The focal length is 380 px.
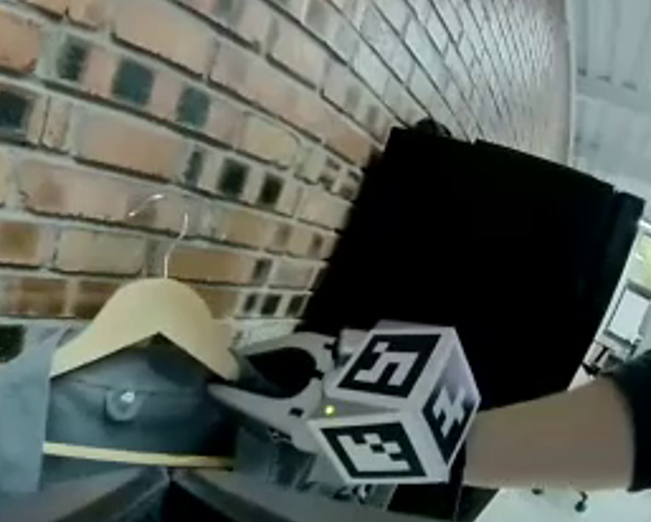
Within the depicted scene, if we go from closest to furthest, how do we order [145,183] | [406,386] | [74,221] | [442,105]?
[406,386], [74,221], [145,183], [442,105]

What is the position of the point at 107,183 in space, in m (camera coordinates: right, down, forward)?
(-0.221, -0.086, 0.351)

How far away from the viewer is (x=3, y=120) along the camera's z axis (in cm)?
24.2

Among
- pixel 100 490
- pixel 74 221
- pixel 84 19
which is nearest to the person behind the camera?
pixel 100 490

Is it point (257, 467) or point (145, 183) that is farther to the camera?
point (145, 183)

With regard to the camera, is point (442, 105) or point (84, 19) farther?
point (442, 105)

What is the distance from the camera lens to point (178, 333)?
30.6 centimetres

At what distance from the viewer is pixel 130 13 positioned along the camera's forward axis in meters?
0.303

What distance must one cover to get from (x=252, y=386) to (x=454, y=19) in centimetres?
94.2

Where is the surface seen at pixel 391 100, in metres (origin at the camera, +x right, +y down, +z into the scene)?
(0.139, -0.307, 0.758)

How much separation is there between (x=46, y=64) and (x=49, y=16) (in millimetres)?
44

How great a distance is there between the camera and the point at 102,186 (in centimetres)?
34.7

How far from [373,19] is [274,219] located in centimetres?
38.0

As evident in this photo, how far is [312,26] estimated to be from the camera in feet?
1.685

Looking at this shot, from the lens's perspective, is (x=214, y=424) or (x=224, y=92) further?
(x=224, y=92)

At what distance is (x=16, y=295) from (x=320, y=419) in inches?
12.93

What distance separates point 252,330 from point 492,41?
110.9 centimetres

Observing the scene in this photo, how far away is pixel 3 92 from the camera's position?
0.233m

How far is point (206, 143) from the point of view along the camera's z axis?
44.0 cm

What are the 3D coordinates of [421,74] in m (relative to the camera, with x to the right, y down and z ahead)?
(0.222, -0.389, 0.825)

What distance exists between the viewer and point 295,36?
494 millimetres

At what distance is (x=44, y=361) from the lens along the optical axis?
23.0 centimetres

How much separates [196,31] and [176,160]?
148 mm
